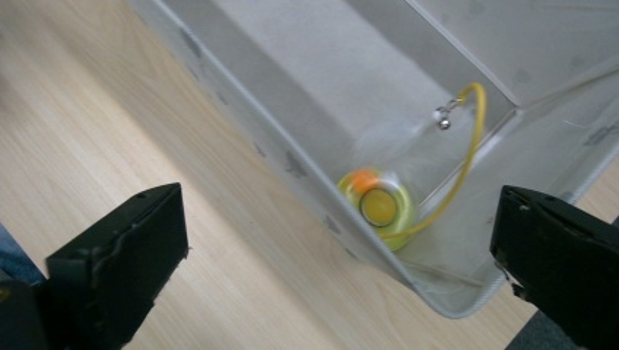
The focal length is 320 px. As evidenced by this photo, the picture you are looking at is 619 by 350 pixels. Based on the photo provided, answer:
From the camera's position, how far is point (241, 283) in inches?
13.70

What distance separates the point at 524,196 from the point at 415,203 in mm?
288

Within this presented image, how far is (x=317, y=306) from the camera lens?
34.5 cm

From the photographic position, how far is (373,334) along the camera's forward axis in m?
0.342

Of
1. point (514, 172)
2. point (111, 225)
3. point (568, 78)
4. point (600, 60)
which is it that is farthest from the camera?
point (568, 78)

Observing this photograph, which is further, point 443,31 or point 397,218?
point 443,31

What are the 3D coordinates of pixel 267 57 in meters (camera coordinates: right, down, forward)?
(-0.050, -0.143, 0.386)

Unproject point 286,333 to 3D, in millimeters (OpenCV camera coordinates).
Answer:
(-24, 171, 341)

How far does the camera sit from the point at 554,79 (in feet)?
1.061

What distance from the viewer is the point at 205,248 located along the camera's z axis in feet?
1.160

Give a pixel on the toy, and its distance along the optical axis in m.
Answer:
(378, 206), 0.328 m

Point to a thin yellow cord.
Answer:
(473, 146)

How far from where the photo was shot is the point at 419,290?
0.539 ft

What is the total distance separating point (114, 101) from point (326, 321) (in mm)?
356

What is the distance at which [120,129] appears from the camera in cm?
37.5

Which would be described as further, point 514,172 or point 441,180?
point 441,180

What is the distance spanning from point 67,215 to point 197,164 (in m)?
0.156

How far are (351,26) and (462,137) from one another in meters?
0.192

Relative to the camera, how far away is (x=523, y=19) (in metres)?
0.313
